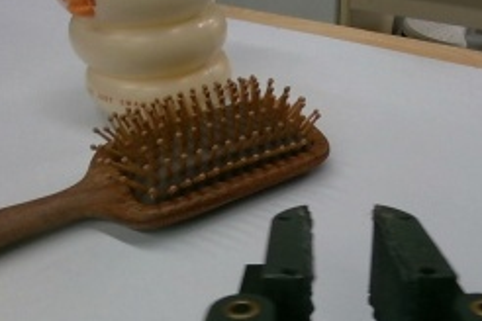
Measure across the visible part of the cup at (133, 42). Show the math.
Physical span ≈ 9.6 cm
Opposite edges: (72, 47), (224, 35)
Apparent span = sqrt((224 - 72)^2 + (47 - 35)^2) = 152 px
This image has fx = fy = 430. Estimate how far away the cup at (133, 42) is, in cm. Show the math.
Distance from the camera = focal length * physical span / apparent span = 430 * 9.6 / 152 = 27.2 cm
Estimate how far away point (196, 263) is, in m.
0.200
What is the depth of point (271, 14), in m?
0.529
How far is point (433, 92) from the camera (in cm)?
33.1
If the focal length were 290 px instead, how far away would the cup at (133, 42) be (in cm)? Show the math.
Distance from the camera = focal length * physical span / apparent span = 290 * 9.6 / 152 = 18.3 cm
